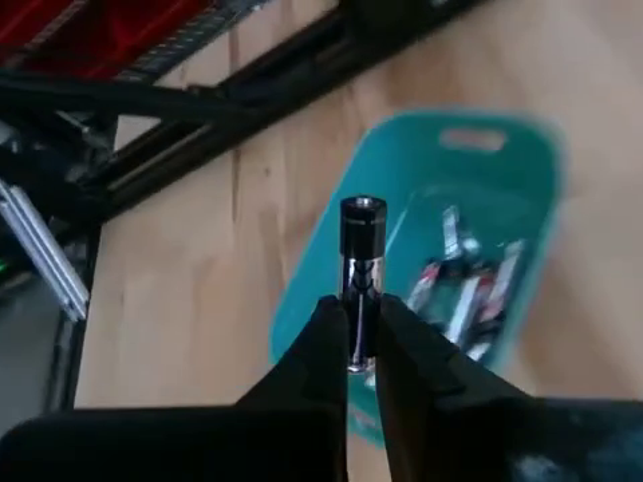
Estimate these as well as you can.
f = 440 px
the spot at (288, 155) depth estimate ... 35.7 centimeters.
the spot at (221, 200) z distance from camera ... 38.0 centimeters.
range the spot at (422, 340) to the spot at (389, 30) ... 30.4 centimeters.
depth of the spot at (60, 233) ... 46.1 centimeters.
depth gap the spot at (122, 268) vs the spot at (366, 335) ... 32.8 centimeters.
farther from lens, the spot at (422, 340) or the spot at (389, 30) ... The spot at (389, 30).
Distance (the spot at (366, 335), the spot at (288, 155)) ... 28.3 centimeters.
